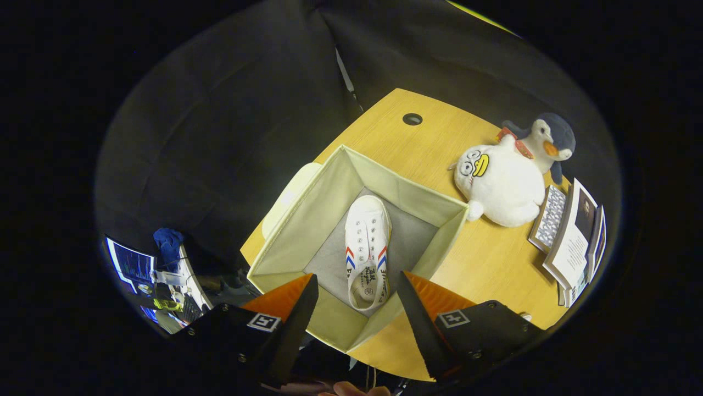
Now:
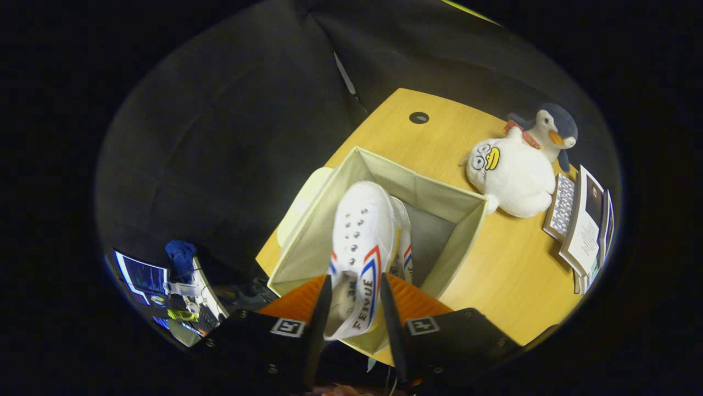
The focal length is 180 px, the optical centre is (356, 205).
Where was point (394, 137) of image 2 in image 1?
[385, 137]
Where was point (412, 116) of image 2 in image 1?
[405, 117]
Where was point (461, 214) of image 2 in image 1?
[443, 218]
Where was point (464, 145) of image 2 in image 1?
[455, 149]
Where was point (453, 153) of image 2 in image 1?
[443, 157]
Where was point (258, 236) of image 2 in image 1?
[244, 227]
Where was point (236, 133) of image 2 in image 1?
[231, 124]
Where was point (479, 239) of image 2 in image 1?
[460, 244]
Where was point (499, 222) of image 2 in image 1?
[483, 229]
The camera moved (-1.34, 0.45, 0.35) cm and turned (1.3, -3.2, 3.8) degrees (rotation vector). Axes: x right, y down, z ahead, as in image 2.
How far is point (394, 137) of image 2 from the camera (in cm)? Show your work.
Same point in image 1: (385, 137)
Lens distortion: too large to triangulate
Depth: about 45.6 cm
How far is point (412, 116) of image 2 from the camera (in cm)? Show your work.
Same point in image 1: (405, 117)
Lens distortion: too large to triangulate
Depth: about 46.7 cm
